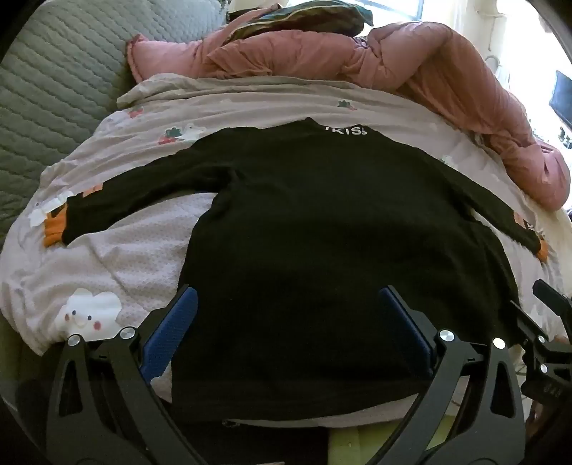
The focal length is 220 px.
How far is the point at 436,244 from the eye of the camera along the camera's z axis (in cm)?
21.0

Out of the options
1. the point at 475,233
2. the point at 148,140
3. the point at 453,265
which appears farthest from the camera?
the point at 148,140

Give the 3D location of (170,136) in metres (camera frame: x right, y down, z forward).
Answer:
(-0.227, -0.186, 0.367)

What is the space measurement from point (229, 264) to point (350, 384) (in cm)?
14.2

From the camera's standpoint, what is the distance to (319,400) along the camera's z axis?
4.99 inches

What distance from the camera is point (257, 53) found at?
0.479 m

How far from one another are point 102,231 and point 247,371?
22.1 cm

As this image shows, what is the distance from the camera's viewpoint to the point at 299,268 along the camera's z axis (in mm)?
194

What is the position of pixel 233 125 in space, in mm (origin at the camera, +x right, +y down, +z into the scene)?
(-105, -209, 399)

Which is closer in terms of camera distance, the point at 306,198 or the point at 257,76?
the point at 306,198

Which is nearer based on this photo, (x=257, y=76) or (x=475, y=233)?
(x=475, y=233)

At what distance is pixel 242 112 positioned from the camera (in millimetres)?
427

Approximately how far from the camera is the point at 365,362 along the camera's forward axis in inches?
5.64

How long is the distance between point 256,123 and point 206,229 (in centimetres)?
29.7

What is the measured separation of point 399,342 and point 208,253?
0.163 meters

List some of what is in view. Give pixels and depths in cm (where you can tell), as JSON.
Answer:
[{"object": "pink puffy quilt", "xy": [429, 60]}, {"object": "grey quilted cover", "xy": [53, 89]}, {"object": "pale printed sheet", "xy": [118, 264], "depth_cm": 17.2}]

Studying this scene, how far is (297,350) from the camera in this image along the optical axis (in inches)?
5.92

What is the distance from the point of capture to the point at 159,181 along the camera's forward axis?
0.886ft
